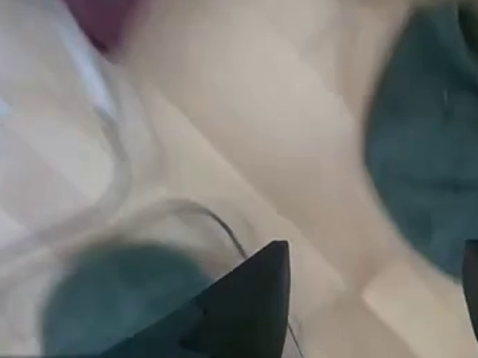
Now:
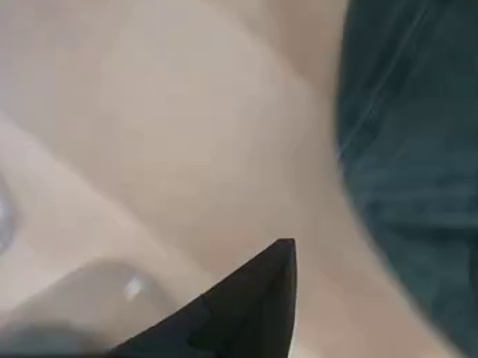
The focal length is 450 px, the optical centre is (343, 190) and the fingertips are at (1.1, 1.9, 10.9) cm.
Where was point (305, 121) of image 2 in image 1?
[346, 131]
